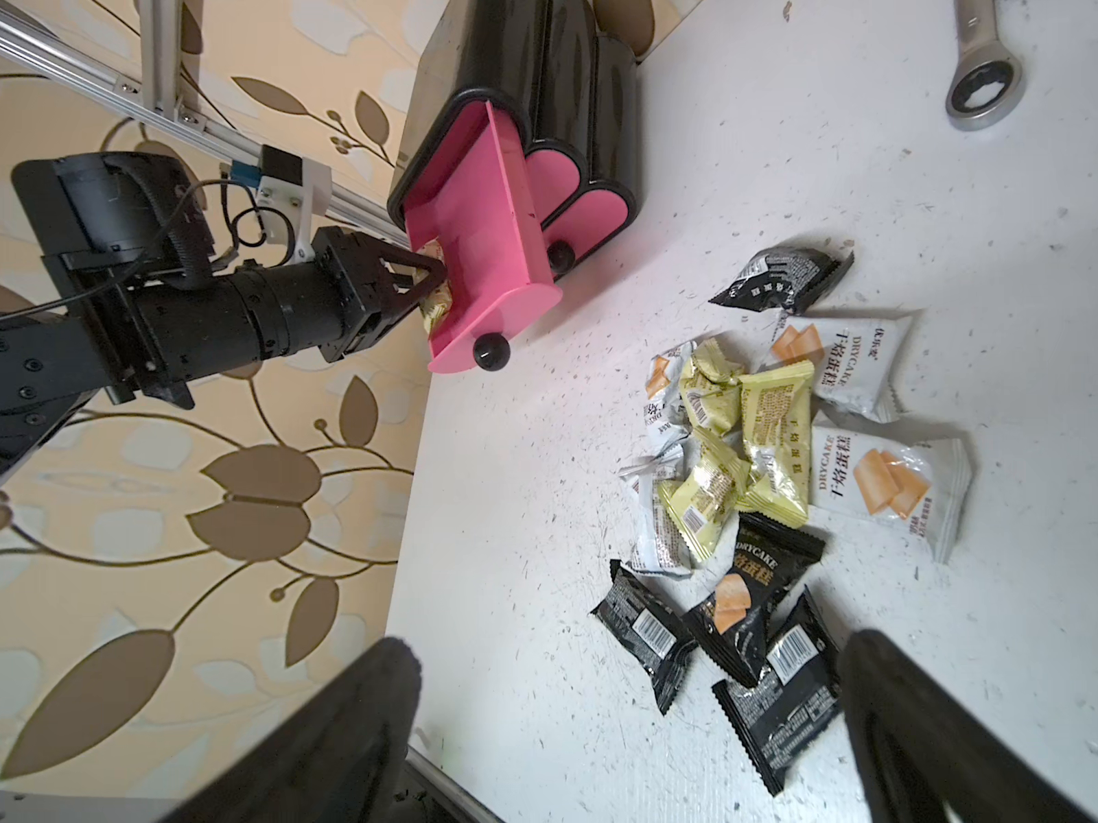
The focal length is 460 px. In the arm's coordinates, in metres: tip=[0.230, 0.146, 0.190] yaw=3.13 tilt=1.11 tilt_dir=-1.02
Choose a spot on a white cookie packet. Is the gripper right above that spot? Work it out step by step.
White cookie packet: at (880, 481)
Spot straight below the gripper: (919, 638)
Offset right in the picture ≈ 0.002 m
Offset up in the picture ≈ 0.065 m
Picture right, in the arm's axes = (cos(yaw), sin(yaw)) = (cos(3.13), sin(3.13)) = (-1.000, 0.012)
Picture up, in the arm's axes = (-sin(yaw), cos(yaw)) = (-0.012, -1.000)
Move = offset right · picture right + offset up · picture up = 0.002 · (-1.000, 0.012) + 0.065 · (-0.012, -1.000) = (-0.003, -0.065) m
Target = tip + move = (0.230, 0.146) + (-0.003, -0.065) = (0.227, 0.081) m
Distance to move = √((-0.003)² + (-0.065)²) = 0.065 m
Lined up (within 0.02 m)? 0.065 ≥ 0.02, so no
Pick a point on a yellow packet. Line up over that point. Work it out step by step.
Yellow packet: at (702, 501)
Spot straight below the gripper: (919, 638)
Offset right in the picture ≈ -0.106 m
Offset up in the picture ≈ 0.072 m
Picture right, in the arm's axes = (cos(yaw), sin(yaw)) = (cos(3.13), sin(3.13)) = (-1.000, 0.012)
Picture up, in the arm's axes = (-sin(yaw), cos(yaw)) = (-0.012, -1.000)
Move = offset right · picture right + offset up · picture up = -0.106 · (-1.000, 0.012) + 0.072 · (-0.012, -1.000) = (0.105, -0.073) m
Target = tip + move = (0.230, 0.146) + (0.105, -0.073) = (0.335, 0.073) m
Distance to move = √(0.105² + (-0.073)²) = 0.128 m
Already lined up (within 0.02 m)? 0.128 ≥ 0.02, so no
